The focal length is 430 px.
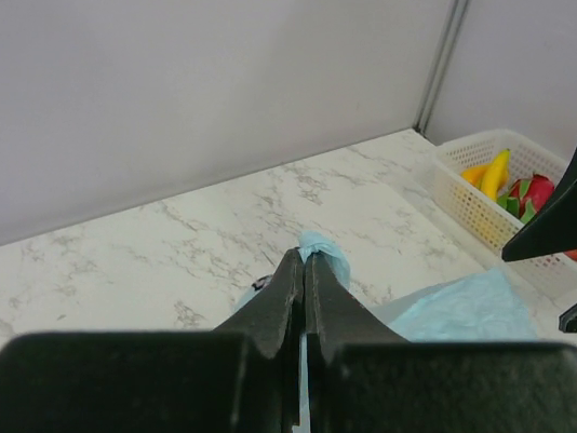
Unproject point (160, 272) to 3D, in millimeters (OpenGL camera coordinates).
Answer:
(-190, -83, -644)

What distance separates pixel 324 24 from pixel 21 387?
786 mm

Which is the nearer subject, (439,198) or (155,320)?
(155,320)

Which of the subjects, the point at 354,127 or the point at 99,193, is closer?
the point at 99,193

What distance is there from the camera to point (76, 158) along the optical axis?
65.1 cm

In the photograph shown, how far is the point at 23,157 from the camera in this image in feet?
2.001

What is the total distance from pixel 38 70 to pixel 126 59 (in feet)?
0.364

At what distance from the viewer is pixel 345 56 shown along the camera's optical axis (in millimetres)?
800

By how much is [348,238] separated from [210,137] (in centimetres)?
30.1

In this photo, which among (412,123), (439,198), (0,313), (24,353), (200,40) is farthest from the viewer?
(412,123)

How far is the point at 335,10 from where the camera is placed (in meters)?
0.726

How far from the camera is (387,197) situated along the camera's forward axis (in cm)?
81.7

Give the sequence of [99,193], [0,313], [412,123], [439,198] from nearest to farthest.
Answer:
[0,313]
[99,193]
[439,198]
[412,123]

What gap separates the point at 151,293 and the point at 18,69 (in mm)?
337

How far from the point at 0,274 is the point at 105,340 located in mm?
710

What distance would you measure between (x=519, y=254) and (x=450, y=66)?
0.730m

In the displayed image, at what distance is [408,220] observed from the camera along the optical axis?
773mm

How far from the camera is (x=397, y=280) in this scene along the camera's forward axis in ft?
2.190

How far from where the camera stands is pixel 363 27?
30.73 inches

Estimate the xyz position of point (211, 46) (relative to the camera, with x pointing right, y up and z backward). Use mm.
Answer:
(-119, 262, -651)

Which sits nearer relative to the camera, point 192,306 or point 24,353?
point 24,353

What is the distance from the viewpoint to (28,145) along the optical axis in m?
0.603

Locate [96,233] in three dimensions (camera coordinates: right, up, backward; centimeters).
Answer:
(-30.6, -2.7, -69.1)
